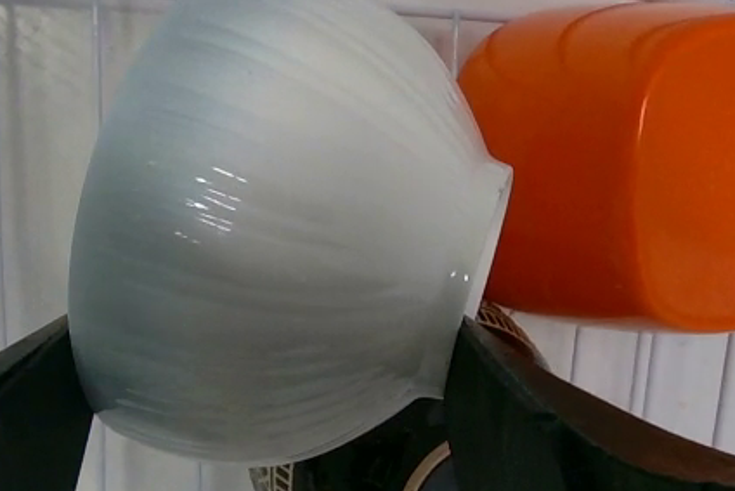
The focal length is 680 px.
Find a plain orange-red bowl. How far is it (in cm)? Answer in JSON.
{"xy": [663, 132], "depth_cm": 16.9}
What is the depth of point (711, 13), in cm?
17.5
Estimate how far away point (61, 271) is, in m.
0.232
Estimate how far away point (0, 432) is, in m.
0.099
